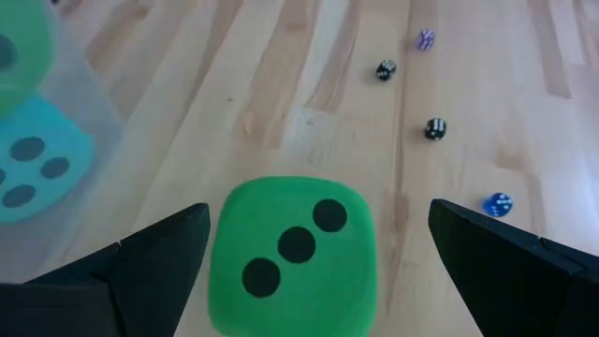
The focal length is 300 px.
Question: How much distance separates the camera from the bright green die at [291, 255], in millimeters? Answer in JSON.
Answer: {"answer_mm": 139}

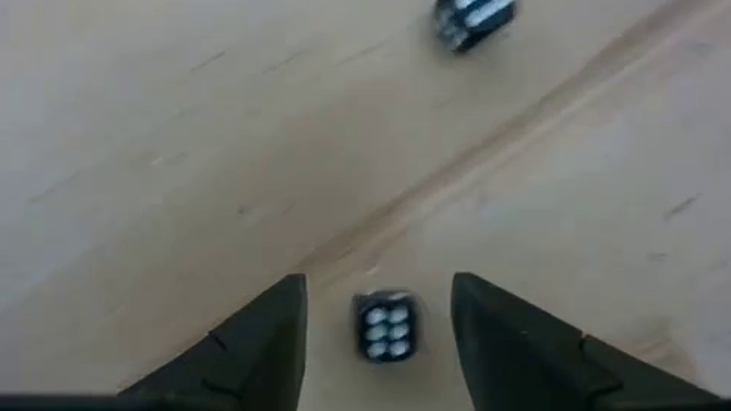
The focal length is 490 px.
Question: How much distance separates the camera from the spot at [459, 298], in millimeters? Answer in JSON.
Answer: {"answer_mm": 102}

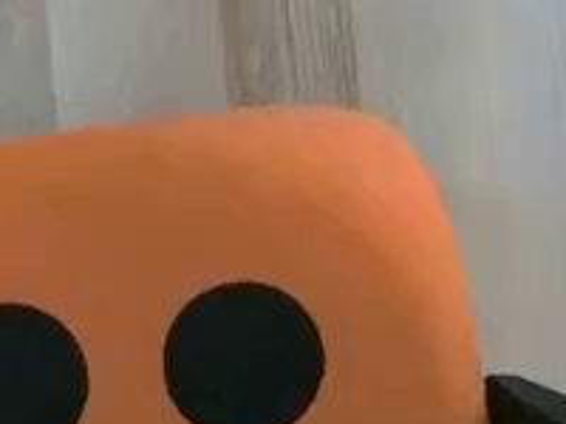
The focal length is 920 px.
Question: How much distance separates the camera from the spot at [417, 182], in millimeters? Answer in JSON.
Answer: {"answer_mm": 104}

